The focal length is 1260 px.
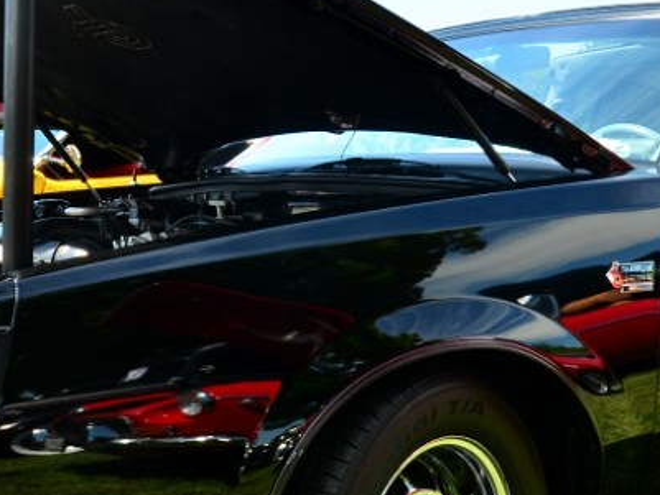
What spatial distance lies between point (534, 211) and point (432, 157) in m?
0.47

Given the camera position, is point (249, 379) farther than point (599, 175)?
No

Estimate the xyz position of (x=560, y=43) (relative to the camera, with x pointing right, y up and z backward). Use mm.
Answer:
(654, 578, -3577)

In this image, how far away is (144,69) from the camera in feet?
11.1

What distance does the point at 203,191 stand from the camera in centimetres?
347

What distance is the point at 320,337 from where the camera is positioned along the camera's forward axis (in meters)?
2.24

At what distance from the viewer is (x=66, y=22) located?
123 inches

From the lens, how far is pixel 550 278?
2.59 metres

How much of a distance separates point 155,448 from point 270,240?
0.44m

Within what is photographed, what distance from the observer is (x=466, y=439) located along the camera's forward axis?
2467 mm

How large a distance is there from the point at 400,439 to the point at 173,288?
1.72 feet

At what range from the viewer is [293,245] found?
2275mm

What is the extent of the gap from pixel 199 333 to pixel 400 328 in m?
0.41

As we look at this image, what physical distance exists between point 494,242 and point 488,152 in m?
0.35

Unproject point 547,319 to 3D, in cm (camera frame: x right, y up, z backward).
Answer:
(44, -15, -255)

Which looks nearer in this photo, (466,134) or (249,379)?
(249,379)

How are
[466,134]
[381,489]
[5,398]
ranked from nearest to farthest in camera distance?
[5,398], [381,489], [466,134]

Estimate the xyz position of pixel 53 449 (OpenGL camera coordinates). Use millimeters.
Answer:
(-431, -316, -1969)

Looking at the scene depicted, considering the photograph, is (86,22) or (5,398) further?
(86,22)

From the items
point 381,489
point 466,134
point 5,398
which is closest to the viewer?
point 5,398

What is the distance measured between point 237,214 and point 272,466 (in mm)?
1166

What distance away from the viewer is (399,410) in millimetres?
2315

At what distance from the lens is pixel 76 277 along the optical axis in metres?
2.05
